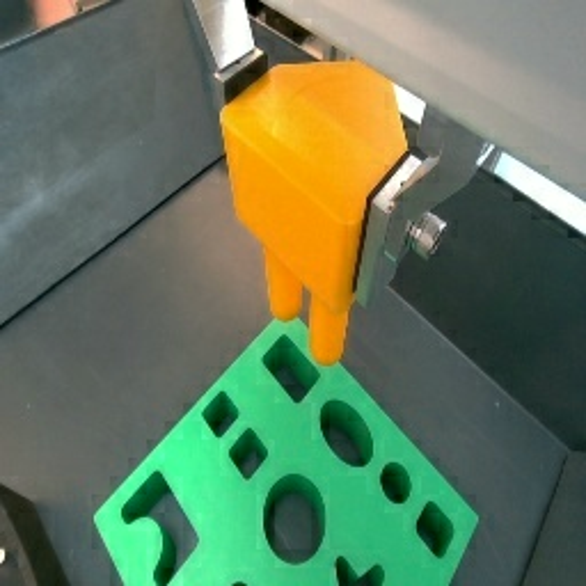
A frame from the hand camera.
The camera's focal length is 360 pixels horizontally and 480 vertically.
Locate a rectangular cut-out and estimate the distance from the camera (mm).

<289, 360>, 393 millimetres

